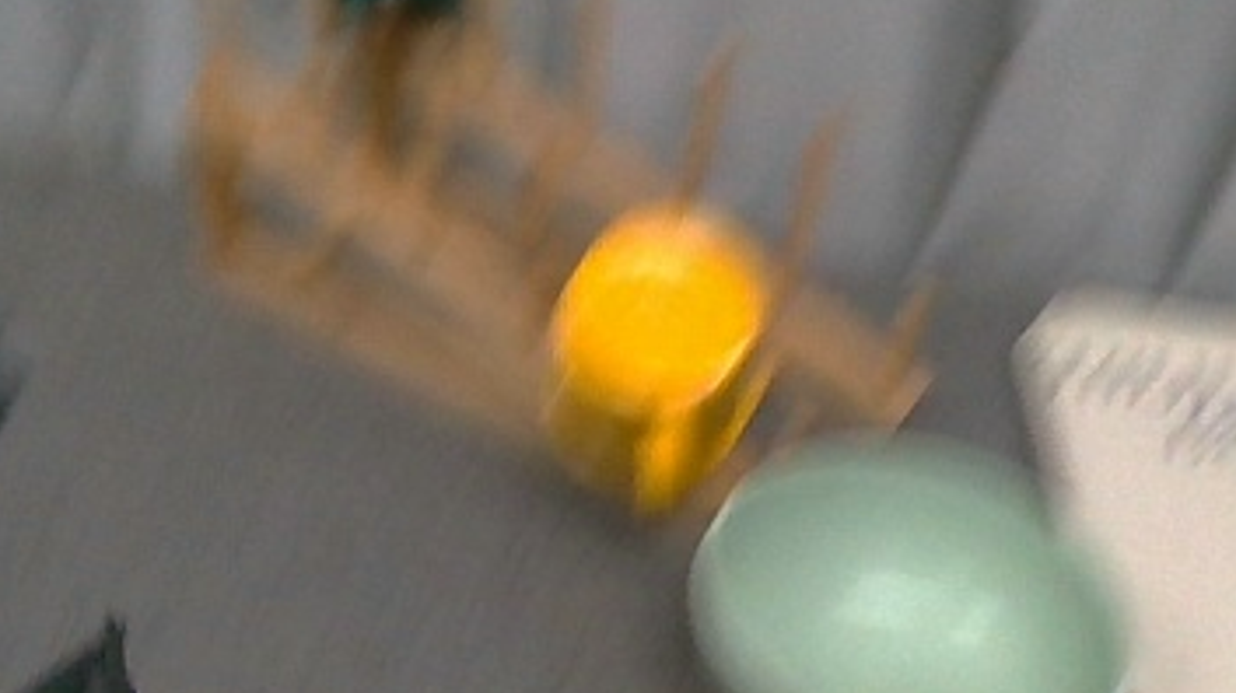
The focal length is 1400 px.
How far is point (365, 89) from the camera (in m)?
0.60
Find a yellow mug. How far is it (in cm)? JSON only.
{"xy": [660, 316], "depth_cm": 47.3}
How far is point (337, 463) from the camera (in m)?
0.52
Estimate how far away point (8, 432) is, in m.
0.53
